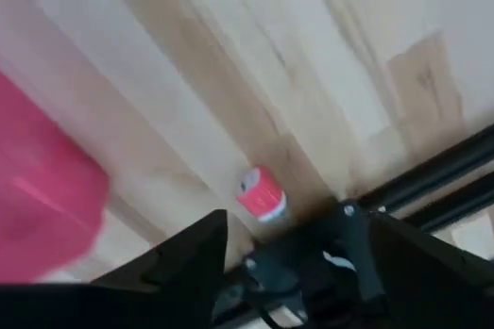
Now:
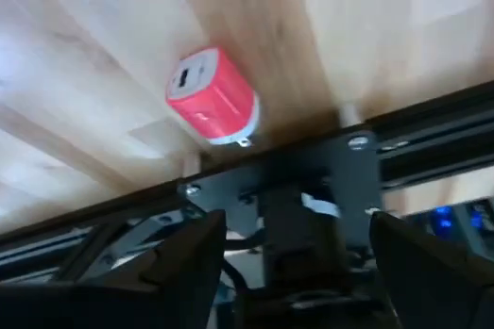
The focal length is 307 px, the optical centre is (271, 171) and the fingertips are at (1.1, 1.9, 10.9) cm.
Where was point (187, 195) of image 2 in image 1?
[247, 268]
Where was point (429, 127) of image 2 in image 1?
[397, 193]
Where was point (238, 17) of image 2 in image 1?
[266, 154]
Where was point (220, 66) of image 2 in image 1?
[260, 176]
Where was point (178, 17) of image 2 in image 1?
[237, 157]
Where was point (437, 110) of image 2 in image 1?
[397, 183]
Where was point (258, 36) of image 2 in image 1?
[278, 161]
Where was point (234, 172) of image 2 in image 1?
[277, 246]
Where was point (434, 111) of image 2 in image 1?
[396, 184]
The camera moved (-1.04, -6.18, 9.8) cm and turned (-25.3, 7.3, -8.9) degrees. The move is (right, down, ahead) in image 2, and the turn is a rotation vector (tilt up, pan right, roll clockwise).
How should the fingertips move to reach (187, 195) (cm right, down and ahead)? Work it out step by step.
Match in image 1: (247, 268)
Lens distortion: small
Corrected for the turn = (247, 268) rotated by (25.3, -7.3, 8.9) degrees = (204, 122)
Disparity in y = 122 - 195 = -73 px
Pixels from centre = 122 - 171 = -49 px
Depth = (focal length * move down - pixels from centre * move ahead) / disparity = (307 * (-6.18) - (-49) * 9.8) / (-73) = (-1897.26 - (-480.2)) / (-73) = -1417.06 / (-73) = 19.4 cm
Right of the camera = (x - centre x) * depth / focal length = (187 - 271) * 19.4 / 307 = -5.3 cm
Down from the camera = (y - centre y) * depth / focal length = (195 - 171) * 19.4 / 307 = 1.5 cm
Offset = (right, down, depth) - fingertips = (-5.3, 1.5, 19.4) - (1.1, 1.9, 10.9) = (-6.4, -0.4, 8.5) cm
Between the fingers? no
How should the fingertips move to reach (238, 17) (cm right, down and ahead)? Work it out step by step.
Match in image 1: (266, 154)
Lens distortion: small, but the parallax is too slight for a reliable depth
Estimated depth ≈ 12.8 cm
Right of the camera = (x - centre x) * depth / focal length = (238 - 271) * 12.8 / 307 = -1.4 cm
Down from the camera = (y - centre y) * depth / focal length = (17 - 171) * 12.8 / 307 = -6.4 cm
Offset = (right, down, depth) - fingertips = (-1.4, -6.4, 12.8) - (1.1, 1.9, 10.9) = (-2.5, -8.3, 1.9) cm
Between the fingers? no
